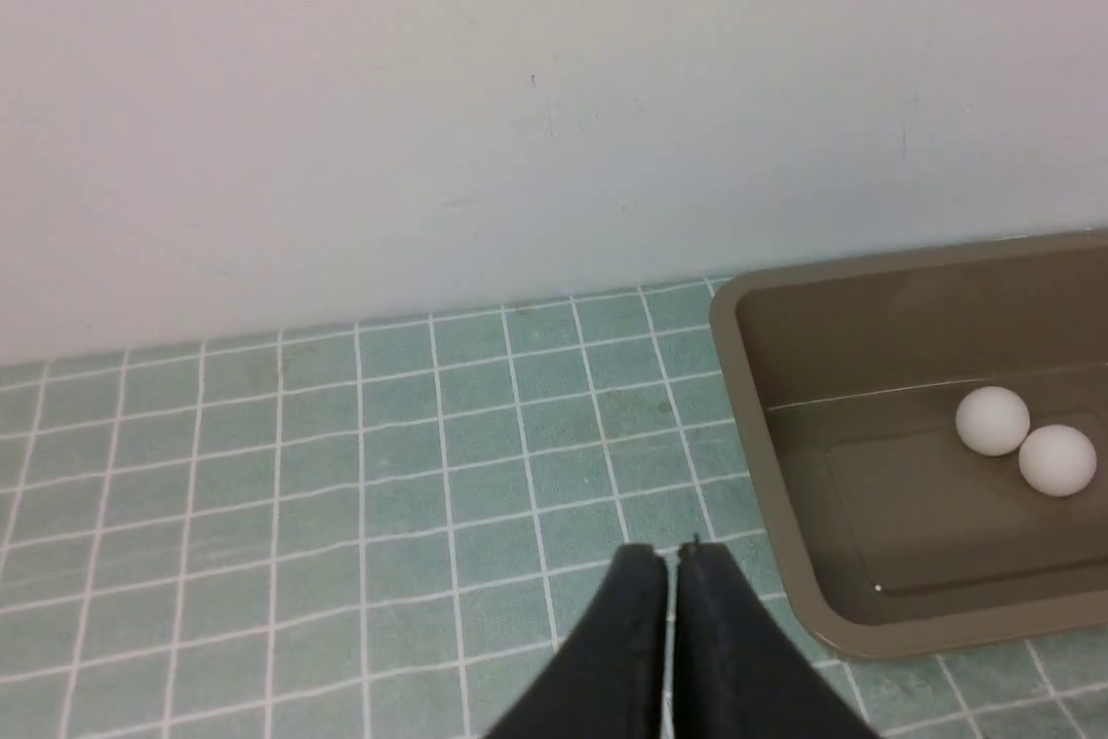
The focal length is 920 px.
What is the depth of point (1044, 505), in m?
0.532
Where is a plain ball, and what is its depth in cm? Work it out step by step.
Position in the image: (993, 422)
Edge pixels: (992, 386), (992, 456)
Size in the image = 456 - 386 = 70 px
Real size ≈ 4.1 cm
Distance = focal length · real size / size in the image = 920 · 4.1 / 70 = 53.9 cm
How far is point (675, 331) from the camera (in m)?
0.617
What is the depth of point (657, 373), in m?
0.594
